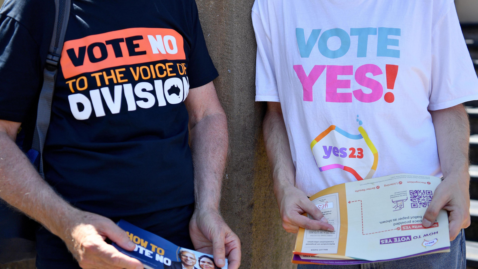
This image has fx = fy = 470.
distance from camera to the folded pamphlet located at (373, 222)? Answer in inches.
35.4 in

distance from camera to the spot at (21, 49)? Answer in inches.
32.6 in

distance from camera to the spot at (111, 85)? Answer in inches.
35.3 in

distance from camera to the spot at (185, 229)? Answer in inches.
38.9 in

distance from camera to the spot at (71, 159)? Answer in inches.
34.7 in

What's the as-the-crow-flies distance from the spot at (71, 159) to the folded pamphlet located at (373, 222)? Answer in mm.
581 mm

